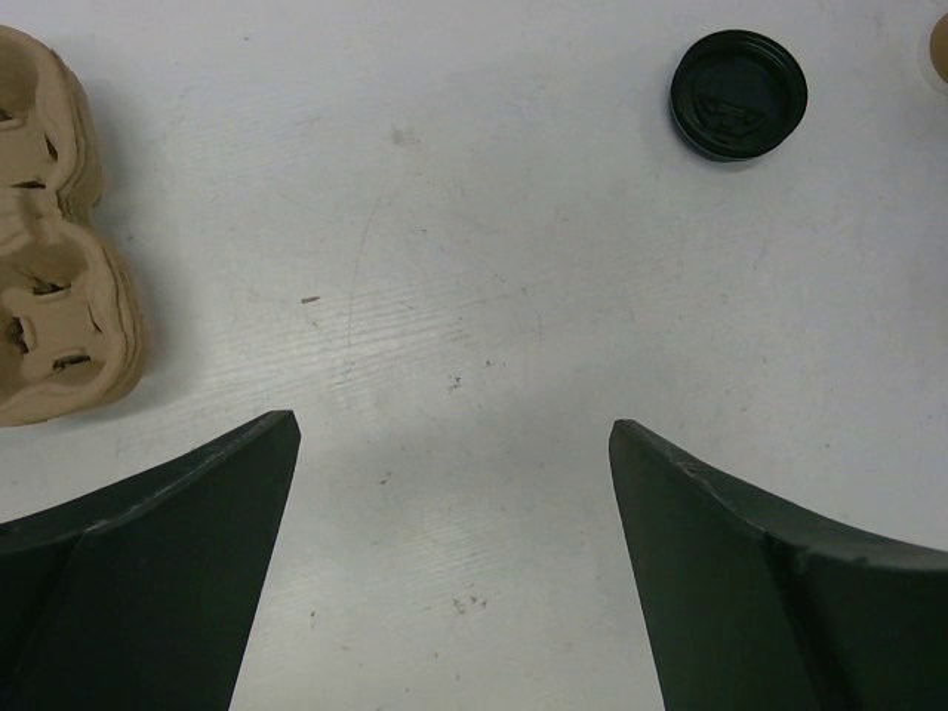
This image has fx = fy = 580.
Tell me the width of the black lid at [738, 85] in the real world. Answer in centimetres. 9.6cm
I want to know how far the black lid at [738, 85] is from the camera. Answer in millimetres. 415mm
